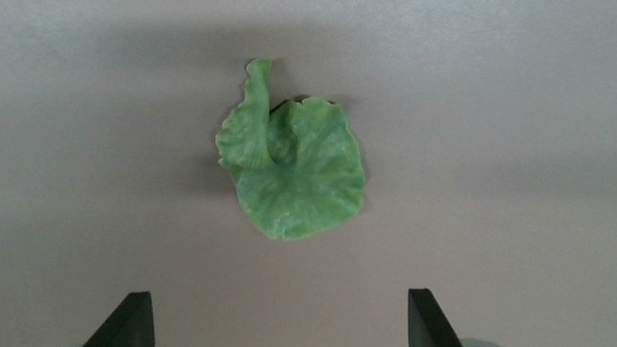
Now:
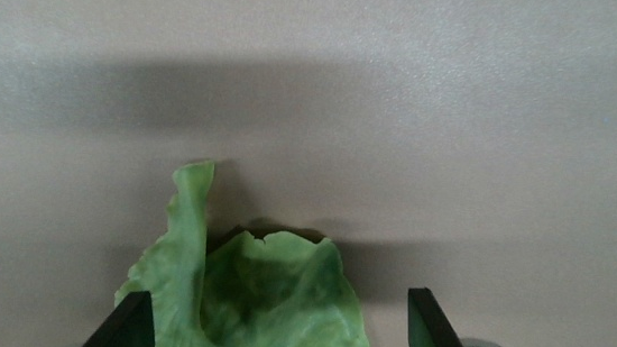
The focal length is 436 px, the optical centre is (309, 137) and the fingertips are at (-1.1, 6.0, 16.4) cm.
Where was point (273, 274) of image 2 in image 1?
[307, 124]
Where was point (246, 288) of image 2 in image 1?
[292, 131]
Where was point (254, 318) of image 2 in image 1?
[296, 150]
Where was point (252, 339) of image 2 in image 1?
[295, 163]
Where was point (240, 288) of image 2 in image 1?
[288, 132]
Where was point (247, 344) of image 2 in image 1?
[292, 166]
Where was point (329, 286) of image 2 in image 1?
[340, 135]
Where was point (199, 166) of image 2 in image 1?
[263, 60]
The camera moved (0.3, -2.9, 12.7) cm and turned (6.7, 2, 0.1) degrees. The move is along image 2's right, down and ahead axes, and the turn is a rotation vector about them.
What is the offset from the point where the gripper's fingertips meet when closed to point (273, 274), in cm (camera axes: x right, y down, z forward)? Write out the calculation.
Same point in image 1: (307, 124)
Lens distortion: small
Corrected for the turn = (307, 124) rotated by (-6.7, -2, -0.1) degrees = (292, 175)
Disparity in y = 175 - 274 = -99 px
Pixels from centre = 175 - 137 = 38 px
Depth = (focal length * move down - pixels from centre * move ahead) / disparity = (436 * (-2.9) - 38 * 12.7) / (-99) = (-1264.4 - 482.6) / (-99) = -1747 / (-99) = 17.6 cm
Right of the camera = (x - centre x) * depth / focal length = (273 - 309) * 17.6 / 436 = -1.5 cm
Down from the camera = (y - centre y) * depth / focal length = (274 - 137) * 17.6 / 436 = 5.5 cm
From the fingertips = (right, down, depth) - fingertips = (-1.5, 5.5, 17.6) - (-1.1, 6.0, 16.4) = (-0.4, -0.5, 1.2) cm
Between the fingers? maybe
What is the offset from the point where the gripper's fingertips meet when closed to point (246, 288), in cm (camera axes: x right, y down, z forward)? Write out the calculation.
Same point in image 1: (292, 131)
Lens distortion: small
Corrected for the turn = (292, 131) rotated by (-6.7, -2, -0.1) degrees = (277, 182)
Disparity in y = 182 - 288 = -106 px
Pixels from centre = 182 - 137 = 45 px
Depth = (focal length * move down - pixels from centre * move ahead) / disparity = (436 * (-2.9) - 45 * 12.7) / (-106) = (-1264.4 - 571.5) / (-106) = -1835.9 / (-106) = 17.3 cm
Right of the camera = (x - centre x) * depth / focal length = (246 - 309) * 17.3 / 436 = -2.5 cm
Down from the camera = (y - centre y) * depth / focal length = (288 - 137) * 17.3 / 436 = 6.0 cm
From the fingertips = (right, down, depth) - fingertips = (-2.5, 6.0, 17.3) - (-1.1, 6.0, 16.4) = (-1.4, 0.0, 0.9) cm
Between the fingers? maybe
